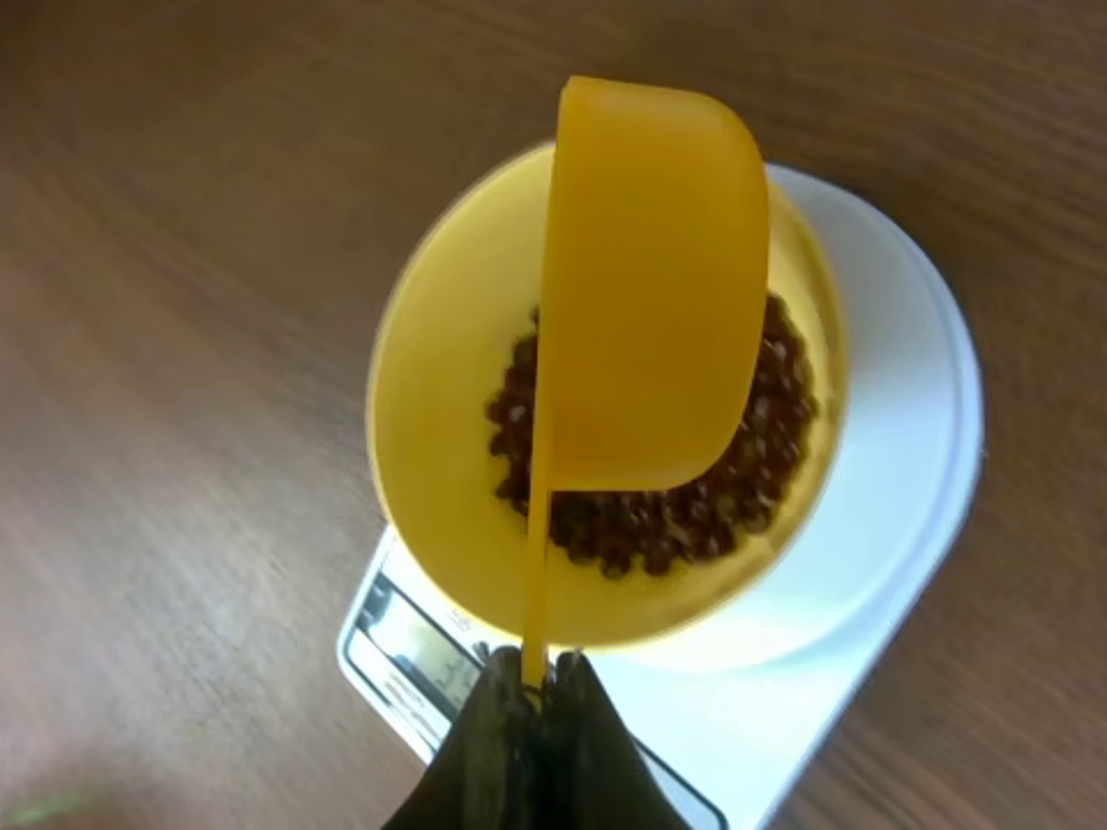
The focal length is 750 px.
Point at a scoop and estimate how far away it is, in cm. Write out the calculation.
Pixel: (656, 220)
Endpoints: (537, 379), (744, 398)
Apparent size = sqrt((744 - 537)**2 + (398 - 379)**2) = 208 px
True size ~ 2.8 cm
Distance from the camera = focal length * true size / apparent size = 750 * 2.8 / 208 = 10.1 cm
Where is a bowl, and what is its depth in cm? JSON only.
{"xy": [467, 296], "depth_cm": 21.0}
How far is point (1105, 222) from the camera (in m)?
0.197
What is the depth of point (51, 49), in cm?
51.1
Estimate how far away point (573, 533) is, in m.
0.207
